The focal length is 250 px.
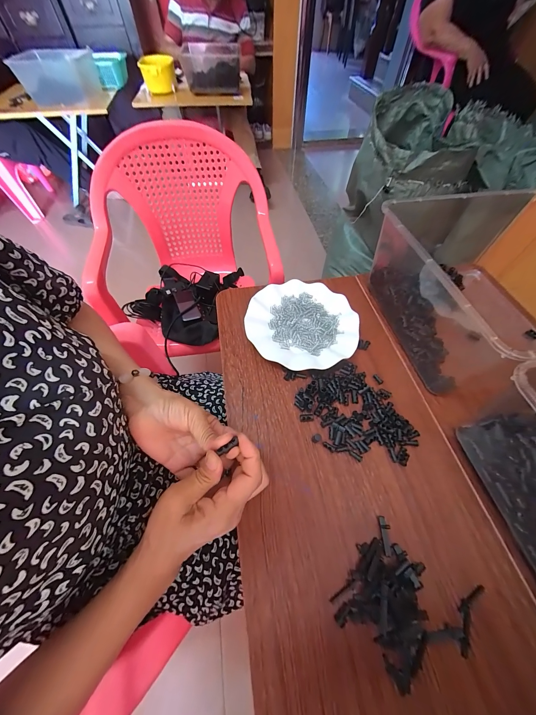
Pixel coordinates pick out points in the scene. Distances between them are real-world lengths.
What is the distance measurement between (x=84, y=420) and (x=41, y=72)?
6.272ft

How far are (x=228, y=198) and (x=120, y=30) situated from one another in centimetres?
162.4

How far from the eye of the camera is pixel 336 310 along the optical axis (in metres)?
0.43

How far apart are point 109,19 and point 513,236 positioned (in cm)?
223.4

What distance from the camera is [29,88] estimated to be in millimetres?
1127

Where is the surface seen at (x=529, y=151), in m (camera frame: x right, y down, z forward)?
(0.793, -0.628, 0.740)

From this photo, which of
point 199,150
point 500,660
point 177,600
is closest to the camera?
point 500,660

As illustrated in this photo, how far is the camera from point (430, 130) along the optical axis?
805 millimetres

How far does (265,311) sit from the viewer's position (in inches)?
17.09

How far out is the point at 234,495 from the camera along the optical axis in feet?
0.72

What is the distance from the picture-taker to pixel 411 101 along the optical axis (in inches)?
30.13

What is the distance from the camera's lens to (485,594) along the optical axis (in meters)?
0.25

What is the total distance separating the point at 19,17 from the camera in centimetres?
130.8

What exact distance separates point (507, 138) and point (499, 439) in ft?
3.25

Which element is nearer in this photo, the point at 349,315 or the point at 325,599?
the point at 325,599

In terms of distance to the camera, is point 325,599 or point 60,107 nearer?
point 325,599

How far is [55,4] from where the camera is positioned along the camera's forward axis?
50.84 inches

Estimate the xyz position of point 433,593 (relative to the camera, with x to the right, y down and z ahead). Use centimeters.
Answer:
(16.7, 23.9, 25.1)

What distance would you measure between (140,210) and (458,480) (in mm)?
885

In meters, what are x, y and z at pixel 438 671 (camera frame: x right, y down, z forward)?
(0.152, 0.279, 0.221)

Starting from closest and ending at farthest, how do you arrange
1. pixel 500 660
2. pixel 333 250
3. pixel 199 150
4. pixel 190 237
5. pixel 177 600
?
pixel 500 660 → pixel 177 600 → pixel 199 150 → pixel 190 237 → pixel 333 250

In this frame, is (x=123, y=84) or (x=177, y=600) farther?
(x=123, y=84)

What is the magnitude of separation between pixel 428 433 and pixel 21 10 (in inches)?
103.92
